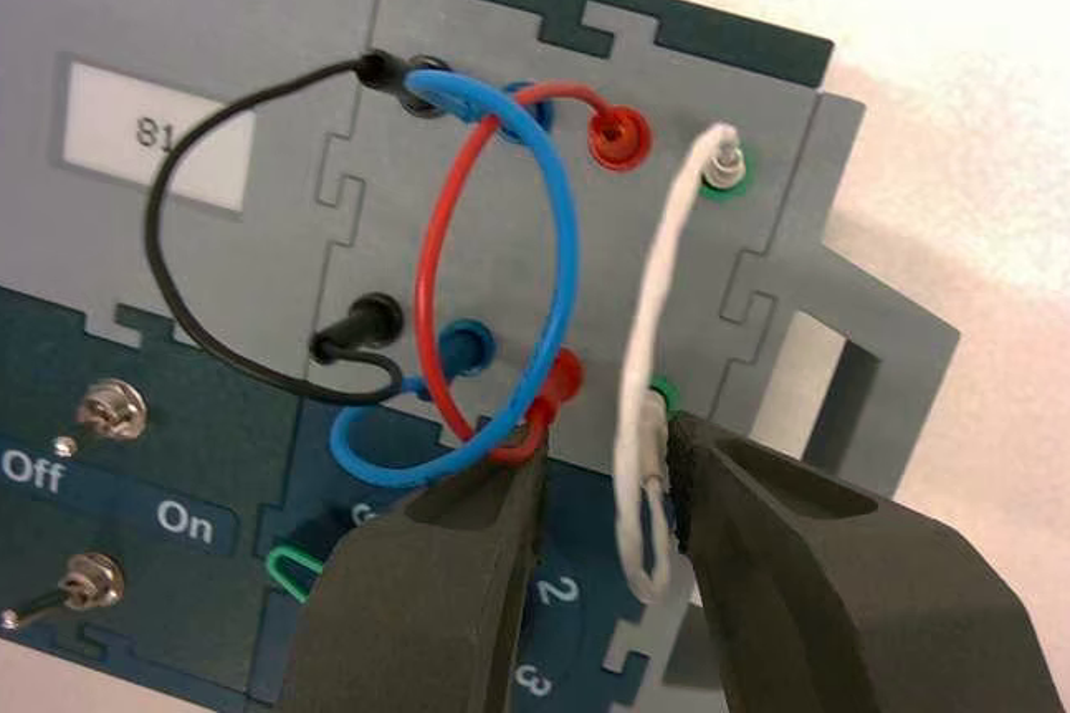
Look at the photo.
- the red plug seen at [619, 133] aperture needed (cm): 1.4
